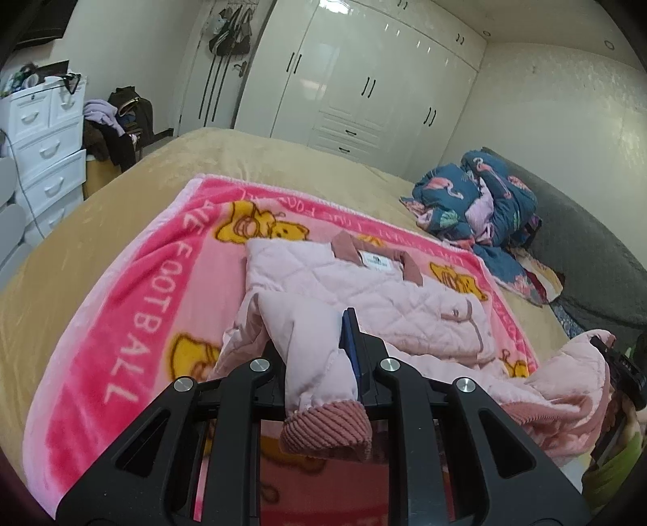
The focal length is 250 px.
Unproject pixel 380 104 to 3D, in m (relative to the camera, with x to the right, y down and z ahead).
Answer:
(0.606, -1.607, 2.226)

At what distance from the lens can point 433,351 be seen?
35.3cm

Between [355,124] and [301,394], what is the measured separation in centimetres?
271.4

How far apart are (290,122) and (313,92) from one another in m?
0.395

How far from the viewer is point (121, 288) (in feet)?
0.933

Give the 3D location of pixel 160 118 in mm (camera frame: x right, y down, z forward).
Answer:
(-1937, -1653, 2157)

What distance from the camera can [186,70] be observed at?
2047 millimetres

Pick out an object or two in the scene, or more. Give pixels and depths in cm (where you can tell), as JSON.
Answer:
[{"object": "bed", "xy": [101, 227]}, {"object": "white label", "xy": [374, 259], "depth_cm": 58.5}, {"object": "bright pink fleece blanket", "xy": [134, 308], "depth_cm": 27.7}, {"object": "blue flamingo-print quilt", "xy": [485, 194], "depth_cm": 104.9}, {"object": "pale pink quilted jacket", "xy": [364, 300], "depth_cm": 37.2}, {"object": "grey padded headboard", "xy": [586, 251]}]

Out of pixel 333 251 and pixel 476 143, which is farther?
pixel 476 143

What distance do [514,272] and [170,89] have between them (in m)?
3.598

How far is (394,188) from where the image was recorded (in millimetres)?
1441

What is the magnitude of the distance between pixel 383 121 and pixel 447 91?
3.036 ft

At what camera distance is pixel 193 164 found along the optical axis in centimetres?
75.5

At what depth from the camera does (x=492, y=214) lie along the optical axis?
3.371ft

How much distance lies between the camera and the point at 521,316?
2.285ft

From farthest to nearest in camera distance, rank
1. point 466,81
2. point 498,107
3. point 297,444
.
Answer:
point 466,81 > point 498,107 > point 297,444

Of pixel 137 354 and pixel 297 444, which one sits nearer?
pixel 297 444

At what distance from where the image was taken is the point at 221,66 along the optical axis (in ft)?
6.785
